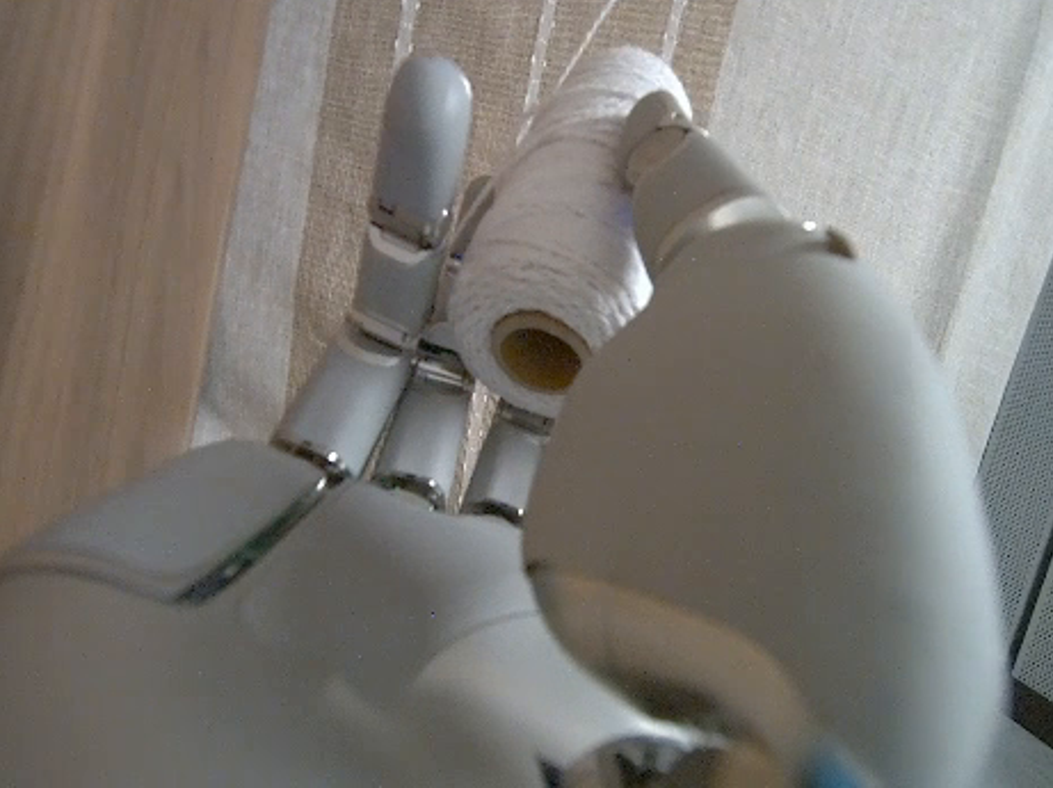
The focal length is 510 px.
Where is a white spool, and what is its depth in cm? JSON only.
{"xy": [553, 286], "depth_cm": 10.1}
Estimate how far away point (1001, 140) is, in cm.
51.2
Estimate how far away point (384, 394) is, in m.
0.109
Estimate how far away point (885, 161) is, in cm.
48.8
